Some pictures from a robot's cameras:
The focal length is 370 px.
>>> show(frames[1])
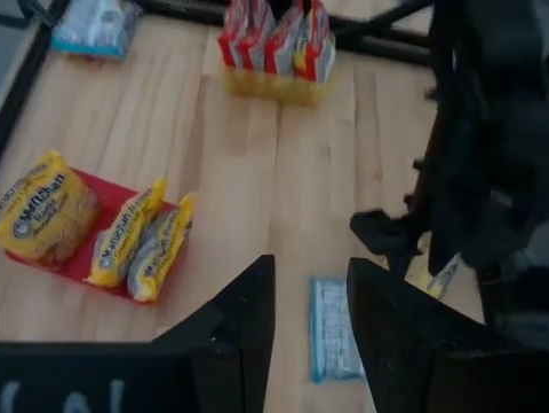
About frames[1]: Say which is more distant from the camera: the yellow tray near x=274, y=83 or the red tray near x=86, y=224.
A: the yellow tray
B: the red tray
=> A
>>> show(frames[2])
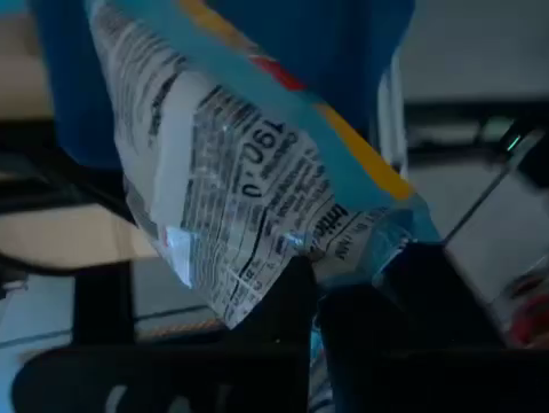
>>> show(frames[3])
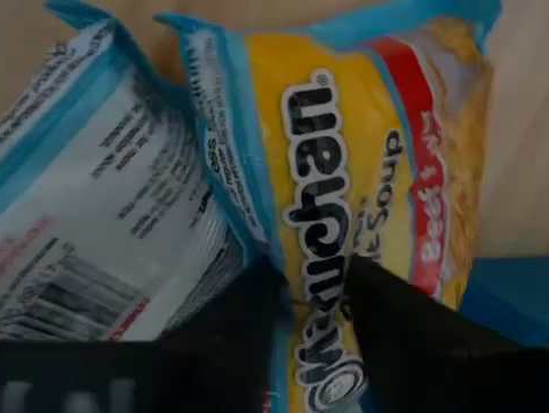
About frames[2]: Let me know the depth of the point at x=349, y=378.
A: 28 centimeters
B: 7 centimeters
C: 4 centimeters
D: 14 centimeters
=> B
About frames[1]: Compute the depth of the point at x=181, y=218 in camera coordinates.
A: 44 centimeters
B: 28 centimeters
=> A
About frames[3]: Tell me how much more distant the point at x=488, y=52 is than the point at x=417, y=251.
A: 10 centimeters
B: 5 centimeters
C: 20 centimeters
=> B
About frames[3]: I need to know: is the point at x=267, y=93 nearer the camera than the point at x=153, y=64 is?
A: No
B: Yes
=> B
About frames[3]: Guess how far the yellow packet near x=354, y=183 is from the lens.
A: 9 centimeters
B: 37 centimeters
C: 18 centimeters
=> A
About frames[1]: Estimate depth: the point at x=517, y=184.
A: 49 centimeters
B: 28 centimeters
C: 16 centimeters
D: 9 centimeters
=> B
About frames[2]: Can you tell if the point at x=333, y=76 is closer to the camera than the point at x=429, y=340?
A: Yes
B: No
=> B
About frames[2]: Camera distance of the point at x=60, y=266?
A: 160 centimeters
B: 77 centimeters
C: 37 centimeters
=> C
